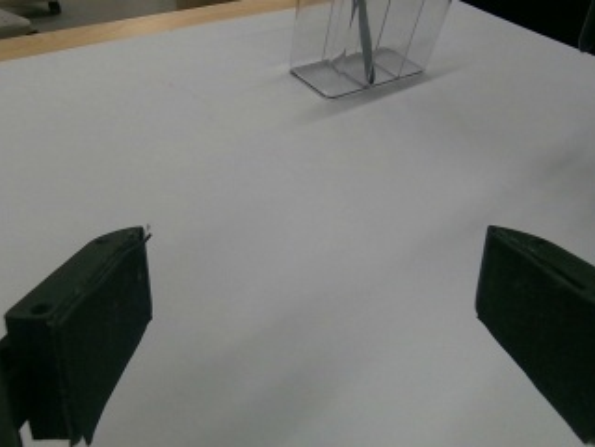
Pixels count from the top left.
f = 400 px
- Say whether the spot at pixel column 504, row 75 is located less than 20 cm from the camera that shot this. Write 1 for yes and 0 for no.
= 0
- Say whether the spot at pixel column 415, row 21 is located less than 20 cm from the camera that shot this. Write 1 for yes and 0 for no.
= 0
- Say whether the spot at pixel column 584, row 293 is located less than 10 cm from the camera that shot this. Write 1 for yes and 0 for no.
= 1
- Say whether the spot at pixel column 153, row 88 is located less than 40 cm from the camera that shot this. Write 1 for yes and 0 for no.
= 1
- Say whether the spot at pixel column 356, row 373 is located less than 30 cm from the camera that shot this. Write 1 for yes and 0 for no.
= 1
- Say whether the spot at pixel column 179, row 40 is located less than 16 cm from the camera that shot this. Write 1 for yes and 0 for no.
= 0
